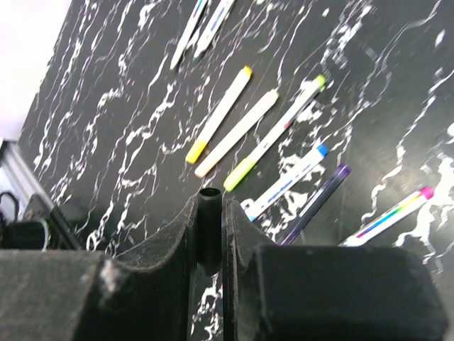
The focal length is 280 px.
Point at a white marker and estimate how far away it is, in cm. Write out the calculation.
Pixel: (270, 97)
Endpoints: (197, 176), (276, 91)
Apparent size = sqrt((276 - 197)**2 + (176 - 91)**2) = 116 px
Physical size ~ 12.5 cm
Depth = focal length * physical size / apparent size = 280 * 12.5 / 116 = 30.2 cm
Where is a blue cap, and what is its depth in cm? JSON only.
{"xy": [322, 148], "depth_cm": 24.7}
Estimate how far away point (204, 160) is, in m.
0.314
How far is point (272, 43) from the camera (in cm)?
29.7
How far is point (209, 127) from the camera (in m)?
0.316
